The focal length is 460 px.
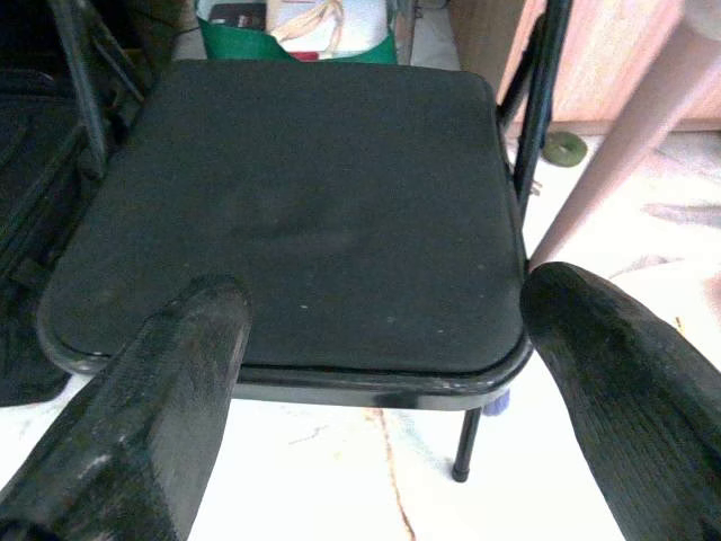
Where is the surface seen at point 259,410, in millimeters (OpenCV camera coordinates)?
(-171, 216, 715)

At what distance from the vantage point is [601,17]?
29.26 inches

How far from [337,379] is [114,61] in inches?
15.43

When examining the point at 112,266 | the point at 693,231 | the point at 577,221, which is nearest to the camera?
the point at 577,221

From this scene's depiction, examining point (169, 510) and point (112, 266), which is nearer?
point (169, 510)

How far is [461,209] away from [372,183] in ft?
0.271

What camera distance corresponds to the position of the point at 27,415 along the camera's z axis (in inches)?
28.09

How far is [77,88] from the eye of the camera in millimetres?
408

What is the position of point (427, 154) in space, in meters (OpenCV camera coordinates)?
(0.056, -0.113, 0.433)

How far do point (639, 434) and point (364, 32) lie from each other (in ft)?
2.905

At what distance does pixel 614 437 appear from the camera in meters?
0.072

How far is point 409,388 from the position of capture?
0.312 m

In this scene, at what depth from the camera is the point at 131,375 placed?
6.4 centimetres

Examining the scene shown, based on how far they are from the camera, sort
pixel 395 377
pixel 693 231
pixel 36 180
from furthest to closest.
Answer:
1. pixel 693 231
2. pixel 36 180
3. pixel 395 377

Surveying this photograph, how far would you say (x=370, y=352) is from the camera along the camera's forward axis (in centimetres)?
32.2

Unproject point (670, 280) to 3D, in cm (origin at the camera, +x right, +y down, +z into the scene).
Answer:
(55.4, 1.1, 83.2)

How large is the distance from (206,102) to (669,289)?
828 millimetres

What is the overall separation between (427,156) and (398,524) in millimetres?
507

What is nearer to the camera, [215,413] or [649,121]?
[215,413]

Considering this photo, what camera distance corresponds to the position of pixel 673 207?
3.093 feet

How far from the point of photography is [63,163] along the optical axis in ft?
2.280

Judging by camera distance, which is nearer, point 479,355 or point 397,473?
point 479,355

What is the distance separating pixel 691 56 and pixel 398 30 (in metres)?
0.951
